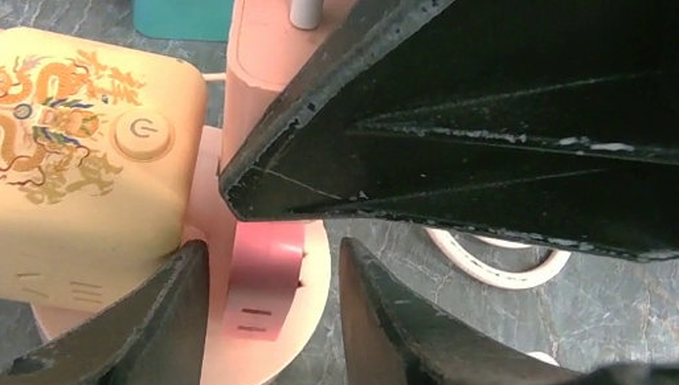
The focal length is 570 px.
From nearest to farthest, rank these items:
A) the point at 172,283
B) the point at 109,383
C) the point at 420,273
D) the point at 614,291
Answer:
the point at 109,383, the point at 172,283, the point at 420,273, the point at 614,291

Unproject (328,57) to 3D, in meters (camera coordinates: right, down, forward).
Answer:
(-0.002, -0.020, 0.083)

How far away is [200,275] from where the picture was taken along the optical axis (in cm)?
12.3

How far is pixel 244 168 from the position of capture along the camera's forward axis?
0.340 ft

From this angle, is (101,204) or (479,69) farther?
(101,204)

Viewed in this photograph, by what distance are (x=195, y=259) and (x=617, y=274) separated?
232mm

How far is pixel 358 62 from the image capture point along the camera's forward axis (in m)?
0.078

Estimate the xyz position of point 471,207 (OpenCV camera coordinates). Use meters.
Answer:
(0.023, 0.002, 0.103)

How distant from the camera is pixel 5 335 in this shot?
7.11 inches

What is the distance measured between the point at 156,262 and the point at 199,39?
15.9 cm

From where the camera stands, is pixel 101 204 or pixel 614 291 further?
pixel 614 291

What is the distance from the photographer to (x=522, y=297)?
0.856ft

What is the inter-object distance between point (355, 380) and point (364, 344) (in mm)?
17

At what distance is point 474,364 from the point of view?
0.074 metres

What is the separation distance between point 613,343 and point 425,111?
0.223 m

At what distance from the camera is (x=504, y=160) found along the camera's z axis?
9.8 centimetres

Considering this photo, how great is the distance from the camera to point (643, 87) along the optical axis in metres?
0.081

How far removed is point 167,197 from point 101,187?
0.015 metres

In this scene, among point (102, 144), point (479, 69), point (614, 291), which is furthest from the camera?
point (614, 291)

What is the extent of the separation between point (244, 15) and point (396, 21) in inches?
1.82

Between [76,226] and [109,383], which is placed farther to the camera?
[76,226]

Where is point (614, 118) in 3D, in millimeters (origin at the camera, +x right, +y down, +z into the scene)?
(37, -10, 80)

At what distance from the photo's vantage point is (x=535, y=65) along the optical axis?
0.081 metres
